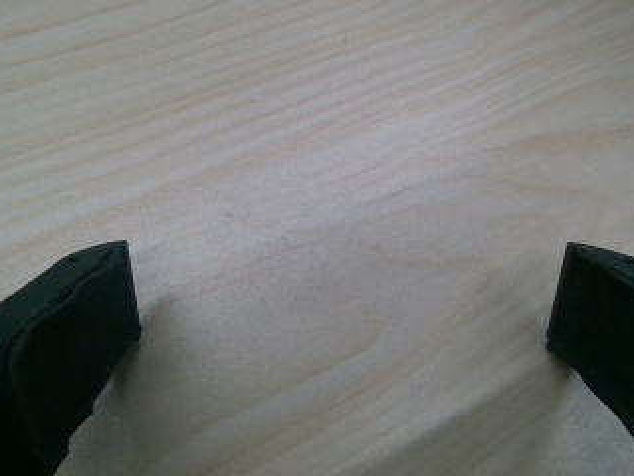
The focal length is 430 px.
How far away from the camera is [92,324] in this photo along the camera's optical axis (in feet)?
0.234

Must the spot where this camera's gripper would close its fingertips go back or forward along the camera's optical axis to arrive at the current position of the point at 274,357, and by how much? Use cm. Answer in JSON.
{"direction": "back", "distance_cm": 1.9}

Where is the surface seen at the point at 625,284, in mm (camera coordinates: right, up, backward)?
(49, -7, -70)

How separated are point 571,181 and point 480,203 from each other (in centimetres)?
2.7

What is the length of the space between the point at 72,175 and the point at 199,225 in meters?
0.039

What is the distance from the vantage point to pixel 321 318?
0.323 feet

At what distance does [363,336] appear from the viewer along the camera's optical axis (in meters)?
0.097

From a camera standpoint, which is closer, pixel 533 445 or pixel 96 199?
pixel 533 445

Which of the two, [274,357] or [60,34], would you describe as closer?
[274,357]

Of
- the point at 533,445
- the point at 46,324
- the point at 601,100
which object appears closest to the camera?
the point at 46,324

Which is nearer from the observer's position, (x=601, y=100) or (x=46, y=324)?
(x=46, y=324)

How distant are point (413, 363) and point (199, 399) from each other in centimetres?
4.7

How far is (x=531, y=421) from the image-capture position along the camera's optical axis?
0.294 feet

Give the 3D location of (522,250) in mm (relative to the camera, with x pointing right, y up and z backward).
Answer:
(50, -3, -107)

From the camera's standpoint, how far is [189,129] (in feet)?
0.399

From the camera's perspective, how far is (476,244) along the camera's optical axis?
0.352 feet

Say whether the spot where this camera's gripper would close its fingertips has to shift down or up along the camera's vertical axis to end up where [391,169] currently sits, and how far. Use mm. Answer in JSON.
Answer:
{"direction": "up", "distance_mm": 26}

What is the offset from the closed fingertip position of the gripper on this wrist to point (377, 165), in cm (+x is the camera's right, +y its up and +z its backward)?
(1.0, 2.7, -0.3)

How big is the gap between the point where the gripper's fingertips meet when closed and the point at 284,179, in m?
0.028

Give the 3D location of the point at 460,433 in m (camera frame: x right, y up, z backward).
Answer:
(0.029, -0.040, -0.088)

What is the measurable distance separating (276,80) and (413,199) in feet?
0.184

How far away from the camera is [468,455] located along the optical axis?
0.284 ft

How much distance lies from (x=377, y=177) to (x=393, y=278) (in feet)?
0.094

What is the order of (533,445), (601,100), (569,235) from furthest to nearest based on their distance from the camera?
1. (601,100)
2. (569,235)
3. (533,445)

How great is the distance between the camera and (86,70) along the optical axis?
13.1 centimetres

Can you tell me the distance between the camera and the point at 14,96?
126mm

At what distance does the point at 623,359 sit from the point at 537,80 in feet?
0.304
